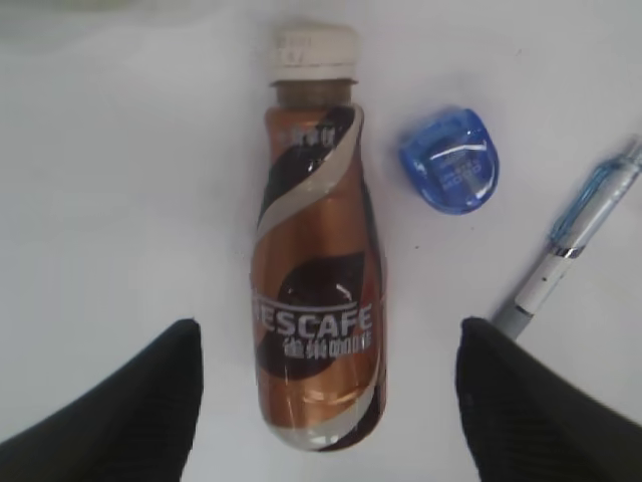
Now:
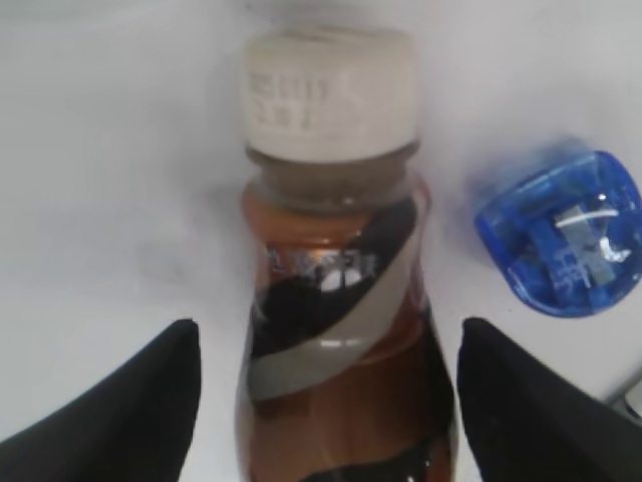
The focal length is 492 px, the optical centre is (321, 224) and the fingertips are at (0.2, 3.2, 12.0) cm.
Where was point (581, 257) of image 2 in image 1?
[457, 167]
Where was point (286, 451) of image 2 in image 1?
[285, 253]
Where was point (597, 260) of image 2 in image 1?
[466, 170]
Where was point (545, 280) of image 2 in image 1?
[437, 185]
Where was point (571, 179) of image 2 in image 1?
[452, 122]
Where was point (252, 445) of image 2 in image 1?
[267, 254]
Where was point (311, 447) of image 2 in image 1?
[299, 247]
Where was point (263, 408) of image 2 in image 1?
[275, 229]
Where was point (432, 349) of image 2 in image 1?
[368, 207]
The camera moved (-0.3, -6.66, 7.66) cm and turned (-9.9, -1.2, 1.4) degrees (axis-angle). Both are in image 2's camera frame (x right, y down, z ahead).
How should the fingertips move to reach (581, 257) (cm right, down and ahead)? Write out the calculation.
Match in image 1: (457, 167)
Lens distortion: small
Corrected for the turn = (457, 167) rotated by (9.9, 1.2, -1.4) degrees = (471, 74)
Parallax in y = 74 - 257 = -183 px
Pixels from centre = 74 - 224 = -150 px
Depth = (focal length * move down - pixels from centre * move ahead) / parallax = (492 * (-6.66) - (-150) * 7.66) / (-183) = (-3276.72 - (-1149)) / (-183) = -2127.72 / (-183) = 11.6 cm
Right of the camera = (x - centre x) * depth / focal length = (581 - 321) * 11.6 / 492 = 6.1 cm
Down from the camera = (y - centre y) * depth / focal length = (257 - 224) * 11.6 / 492 = 0.8 cm
Offset = (right, down, depth) - fingertips = (6.1, 0.8, 11.6) - (0.2, 3.2, 12.0) = (5.9, -2.4, -0.4) cm
Is that point where the fingertips would close? no
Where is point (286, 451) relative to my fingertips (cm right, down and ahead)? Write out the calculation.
Match in image 1: (285, 253)
Lens distortion: small
Corrected for the turn = (285, 253) rotated by (9.9, 1.2, -1.4) degrees = (295, 168)
Parallax in y = 168 - 451 = -283 px
Pixels from centre = 168 - 224 = -56 px
Depth = (focal length * move down - pixels from centre * move ahead) / parallax = (492 * (-6.66) - (-56) * 7.66) / (-283) = (-3276.72 - (-428.96)) / (-283) = -2847.76 / (-283) = 10.1 cm
Right of the camera = (x - centre x) * depth / focal length = (286 - 321) * 10.1 / 492 = -0.7 cm
Down from the camera = (y - centre y) * depth / focal length = (451 - 224) * 10.1 / 492 = 4.7 cm
Offset = (right, down, depth) - fingertips = (-0.7, 4.7, 10.1) - (0.2, 3.2, 12.0) = (-0.9, 1.5, -1.9) cm
Is that point where the fingertips would close? yes
